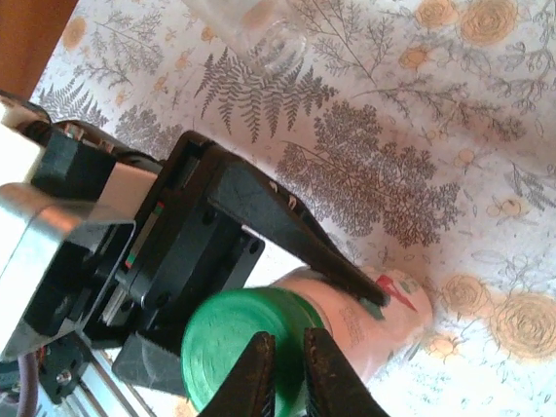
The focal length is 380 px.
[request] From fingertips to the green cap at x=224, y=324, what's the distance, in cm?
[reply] 2.0 centimetres away.
